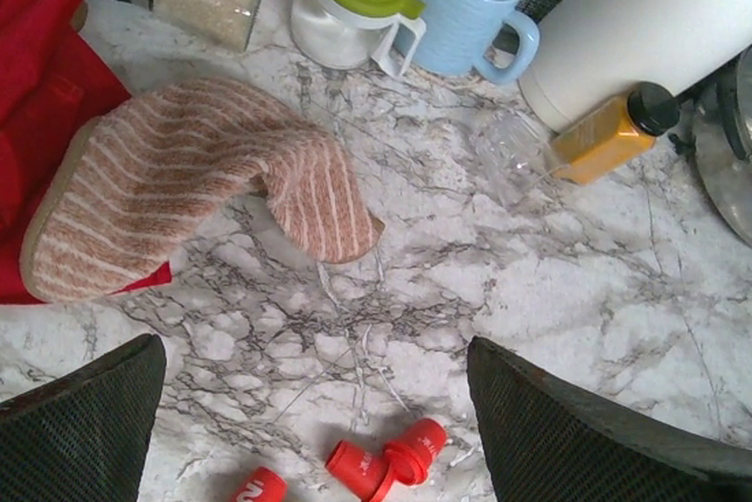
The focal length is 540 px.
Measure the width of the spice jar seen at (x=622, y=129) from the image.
0.053 m
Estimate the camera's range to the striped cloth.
0.340 m
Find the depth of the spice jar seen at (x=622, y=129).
0.446 m
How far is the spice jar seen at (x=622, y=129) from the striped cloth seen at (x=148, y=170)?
0.383 m
